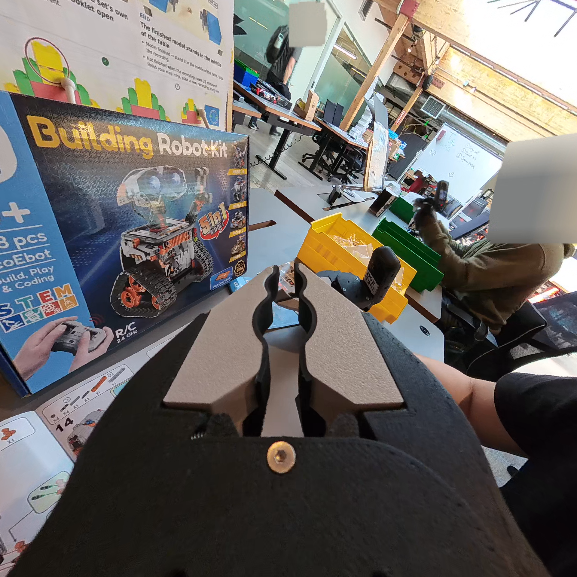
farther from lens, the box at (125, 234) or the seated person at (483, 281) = seated person
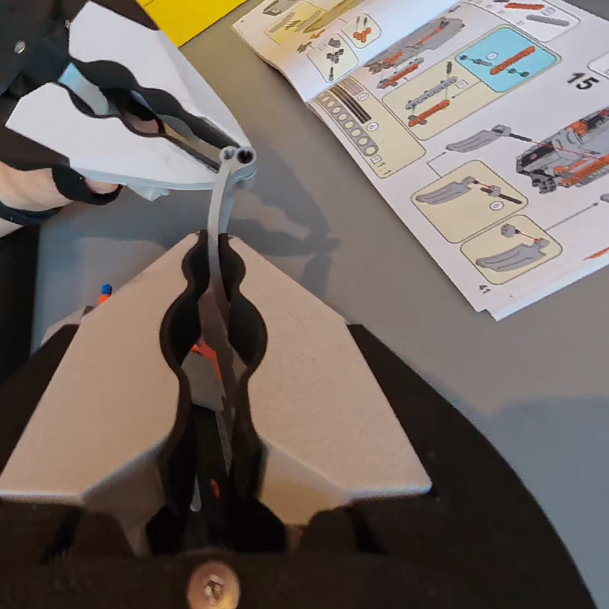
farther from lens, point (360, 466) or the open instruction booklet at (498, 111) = open instruction booklet at (498, 111)
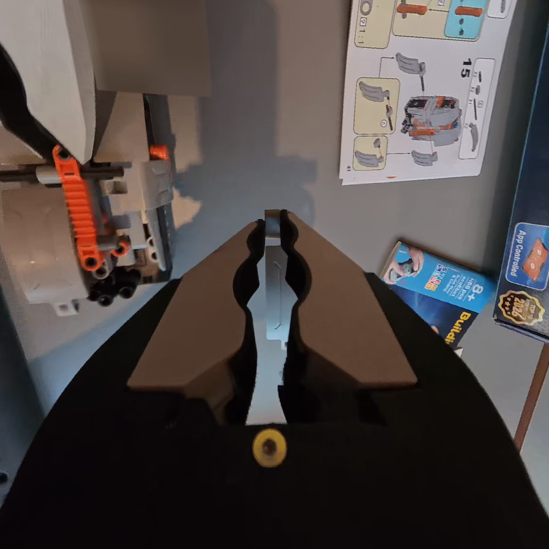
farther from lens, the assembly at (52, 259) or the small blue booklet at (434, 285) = small blue booklet
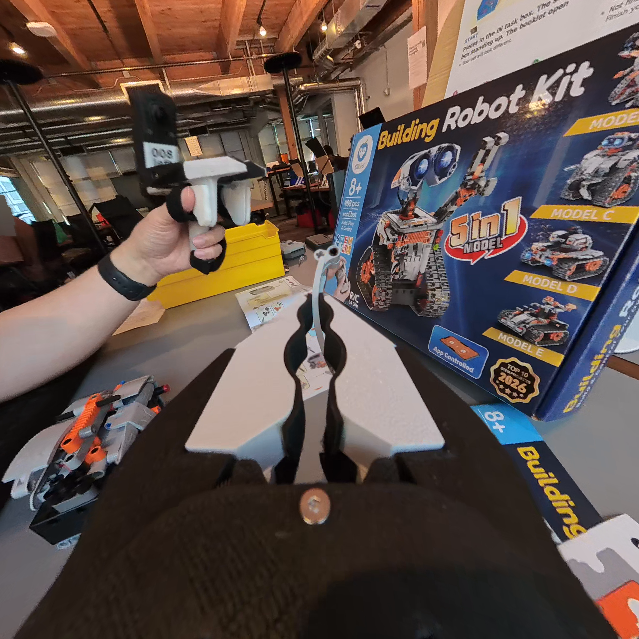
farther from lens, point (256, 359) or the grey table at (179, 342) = grey table at (179, 342)
